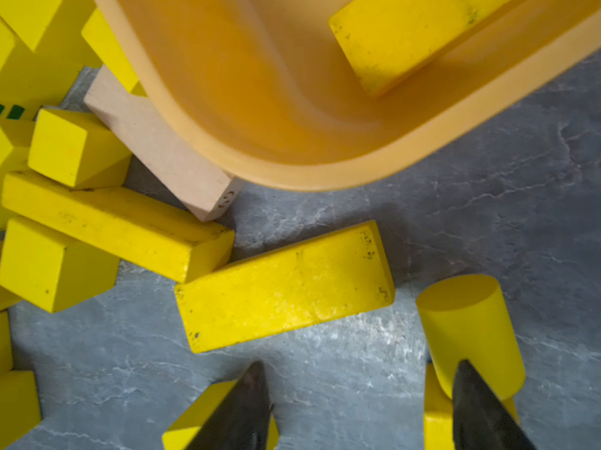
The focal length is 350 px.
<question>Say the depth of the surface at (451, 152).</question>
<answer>That's 127 millimeters.</answer>
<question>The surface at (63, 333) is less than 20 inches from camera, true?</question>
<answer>Yes</answer>
